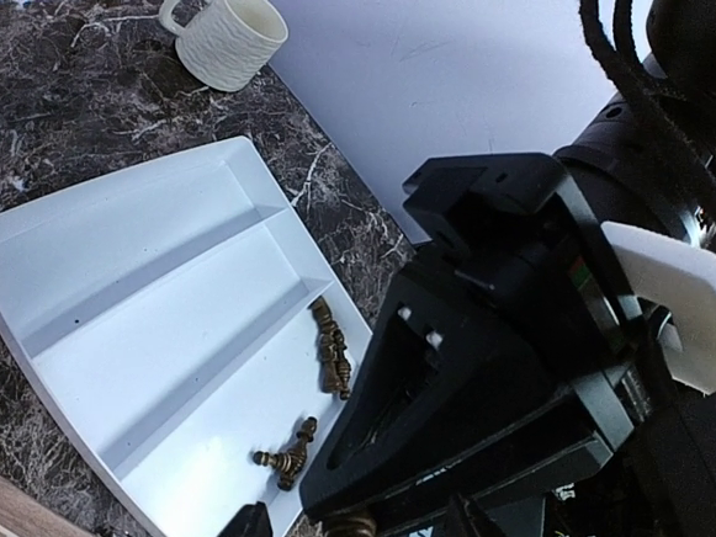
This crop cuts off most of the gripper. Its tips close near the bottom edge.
Is the tray at (150, 308) less than 0.6m from the gripper's fingertips?
1) No 2) Yes
2
